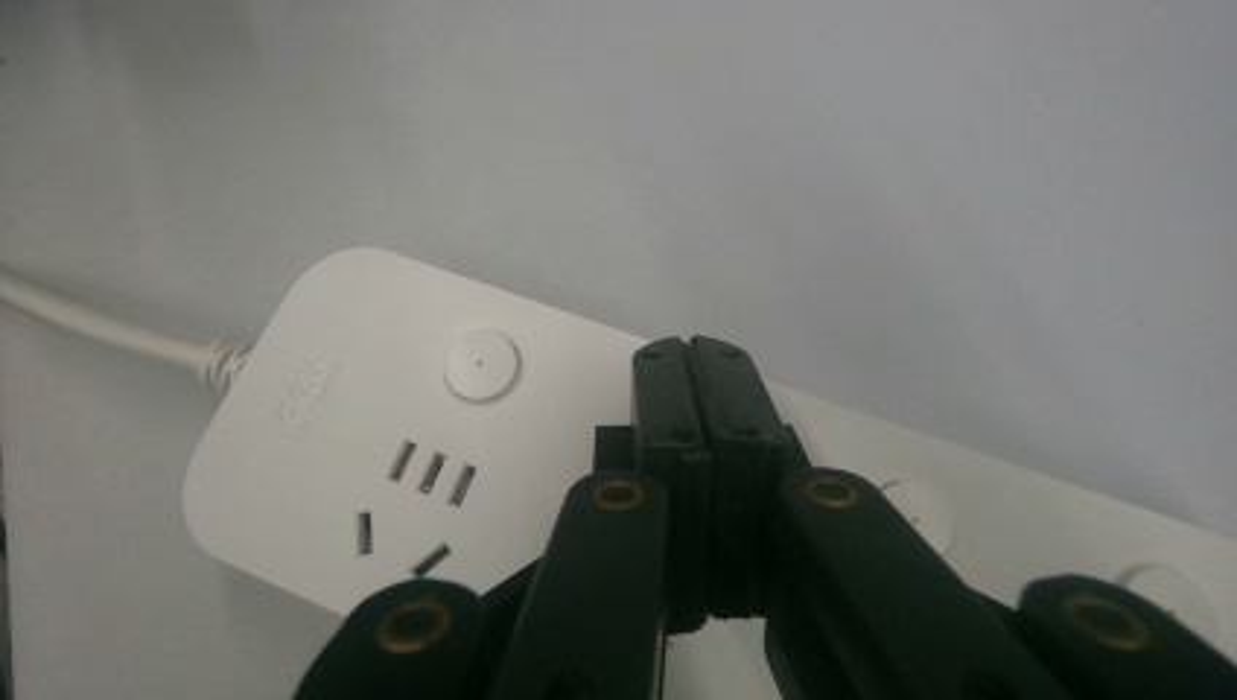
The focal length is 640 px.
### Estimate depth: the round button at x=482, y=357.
Around 12.6 cm.

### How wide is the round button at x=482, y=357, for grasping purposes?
Around 1.5 cm.

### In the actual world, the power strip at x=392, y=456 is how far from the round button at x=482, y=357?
Around 2.6 cm.

